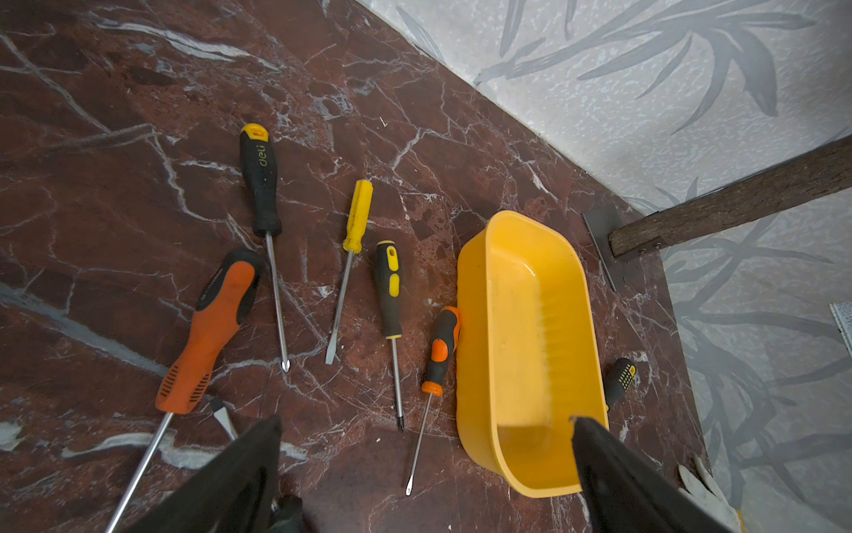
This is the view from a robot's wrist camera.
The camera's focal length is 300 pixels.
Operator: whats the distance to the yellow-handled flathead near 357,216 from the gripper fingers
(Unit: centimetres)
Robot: About 21.1 centimeters.
